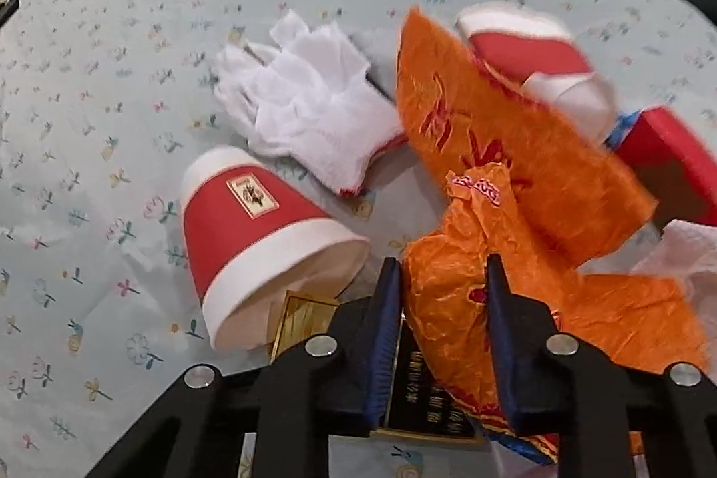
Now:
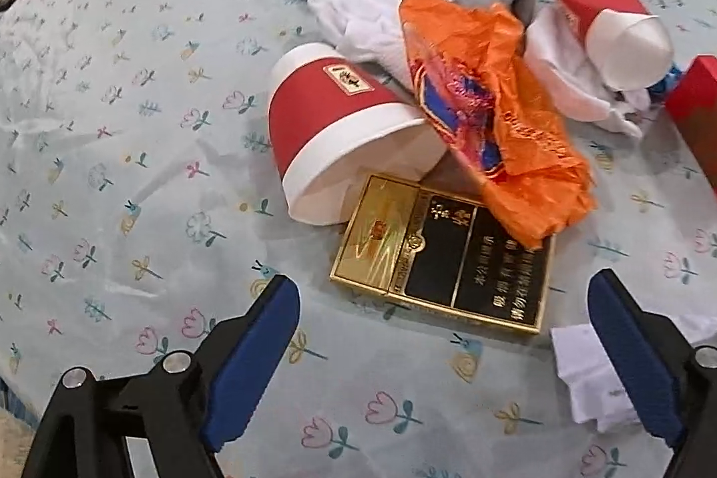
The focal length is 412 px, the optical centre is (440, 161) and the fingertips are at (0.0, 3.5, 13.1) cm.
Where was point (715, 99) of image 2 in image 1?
[665, 159]
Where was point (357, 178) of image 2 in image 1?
[278, 295]
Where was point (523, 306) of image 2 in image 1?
[460, 419]
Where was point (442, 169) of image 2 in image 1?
[362, 277]
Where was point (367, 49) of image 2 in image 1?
[279, 141]
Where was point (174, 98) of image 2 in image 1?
[99, 205]
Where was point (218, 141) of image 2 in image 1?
[144, 256]
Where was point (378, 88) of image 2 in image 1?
[284, 201]
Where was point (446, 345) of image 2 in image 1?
[387, 458]
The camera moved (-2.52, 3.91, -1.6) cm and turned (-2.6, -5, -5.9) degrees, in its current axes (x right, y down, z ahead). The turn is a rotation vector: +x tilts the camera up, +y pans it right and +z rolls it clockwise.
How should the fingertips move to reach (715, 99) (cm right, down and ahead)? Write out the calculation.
Match in image 1: (665, 159)
Lens distortion: too large to triangulate
Estimated depth ≈ 19.9 cm
Right of the camera ≈ 16.1 cm
Down from the camera ≈ -3.6 cm
From the fingertips = (right, down, depth) - fingertips = (16.1, -3.6, 19.9) - (0.0, 3.5, 13.1) = (16.1, -7.1, 6.8) cm
Between the fingers? no
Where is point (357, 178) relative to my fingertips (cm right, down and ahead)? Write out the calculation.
Match in image 1: (278, 295)
Lens distortion: too large to triangulate
Estimated depth ≈ 18.8 cm
Right of the camera = (x - centre x) · depth / focal length = (357 - 440) · 18.8 / 412 = -3.8 cm
Down from the camera = (y - centre y) · depth / focal length = (178 - 161) · 18.8 / 412 = 0.8 cm
From the fingertips = (right, down, depth) - fingertips = (-3.8, 0.8, 18.8) - (0.0, 3.5, 13.1) = (-3.8, -2.7, 5.7) cm
Between the fingers? no
